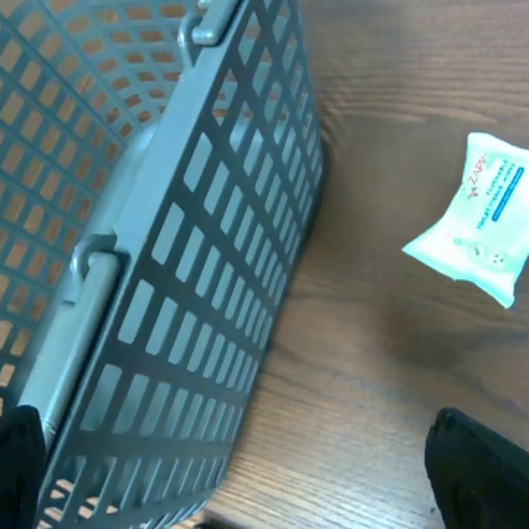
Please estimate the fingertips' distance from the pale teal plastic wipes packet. Distance from the fingertips to the pale teal plastic wipes packet: 13.0 in.
